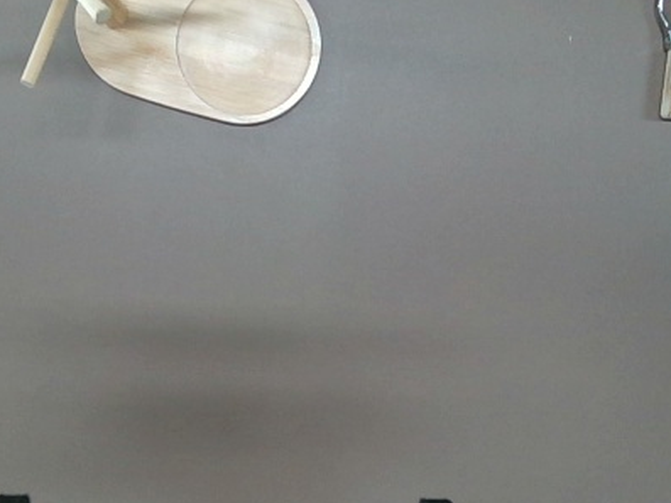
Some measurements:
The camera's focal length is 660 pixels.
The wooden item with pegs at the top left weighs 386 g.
Give me the depth of the rack seen at (215, 41). Use inches. Leave out the unit.
=> 22.7
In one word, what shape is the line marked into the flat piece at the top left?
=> Circle
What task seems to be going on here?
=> No clear task is visible, as the view shows mostly an empty grey surface with a couple of items near its edges.
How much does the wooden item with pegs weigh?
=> The wooden item with pegs weighs 386 g.
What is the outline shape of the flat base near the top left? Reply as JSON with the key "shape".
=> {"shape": "rounded oblong"}
What's the camera depth reading for the spot at pixel (252, 230), in inches? Leave out the unit.
=> 23.9
camera to the spot at pixel (660, 296) distance pls
Use inches. Leave out the unit.
=> 25.9
In this picture, how far from the camera is the spot at pixel (548, 286), in inches? Leave out the unit.
=> 25.4
